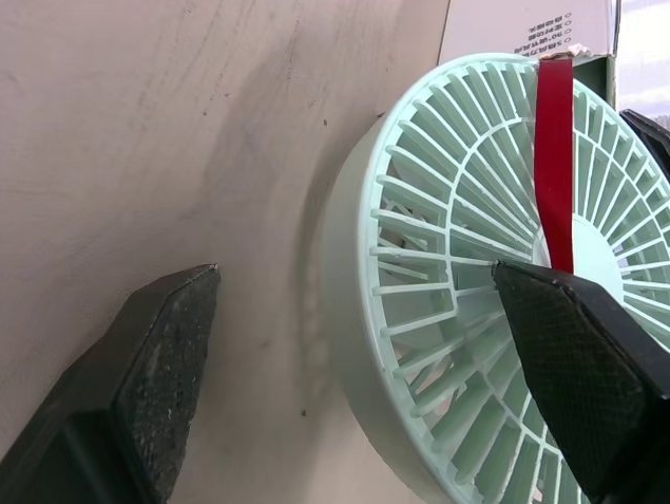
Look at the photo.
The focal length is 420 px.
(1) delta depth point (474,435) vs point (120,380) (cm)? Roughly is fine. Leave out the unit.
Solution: 3
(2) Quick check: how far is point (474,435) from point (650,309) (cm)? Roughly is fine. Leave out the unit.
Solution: 8
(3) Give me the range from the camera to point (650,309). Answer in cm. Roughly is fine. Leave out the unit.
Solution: 13
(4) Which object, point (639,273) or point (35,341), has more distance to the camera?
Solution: point (639,273)
